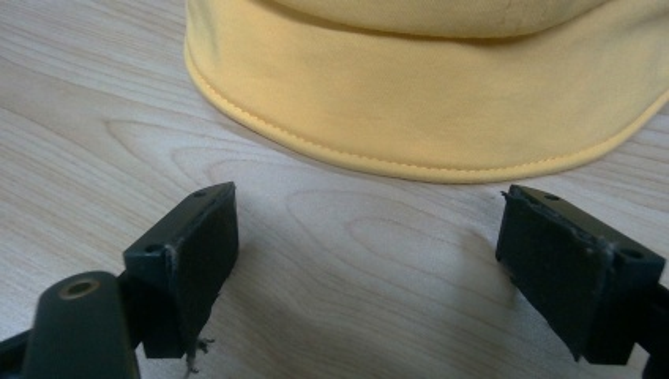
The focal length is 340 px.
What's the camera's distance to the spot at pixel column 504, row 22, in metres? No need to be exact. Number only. 0.09
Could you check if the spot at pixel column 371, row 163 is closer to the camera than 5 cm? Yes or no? no
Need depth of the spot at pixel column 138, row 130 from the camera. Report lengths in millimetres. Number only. 125
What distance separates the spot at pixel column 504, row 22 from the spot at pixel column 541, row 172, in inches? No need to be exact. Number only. 2
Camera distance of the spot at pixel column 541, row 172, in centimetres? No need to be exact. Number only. 11
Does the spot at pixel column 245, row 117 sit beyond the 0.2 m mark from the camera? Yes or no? no
